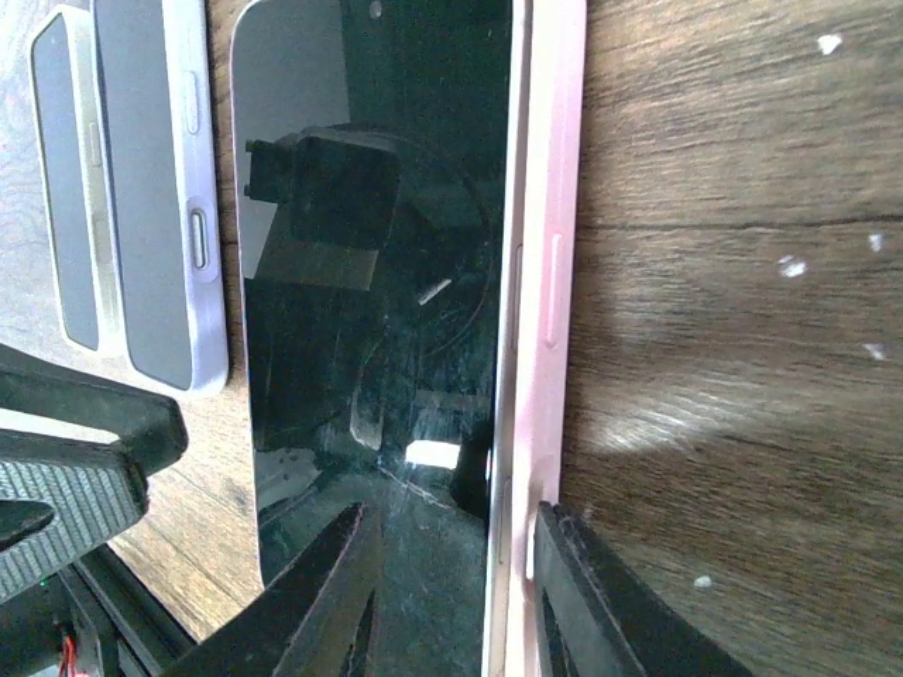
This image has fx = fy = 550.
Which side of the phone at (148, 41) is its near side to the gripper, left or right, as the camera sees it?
right
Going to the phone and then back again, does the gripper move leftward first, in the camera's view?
yes
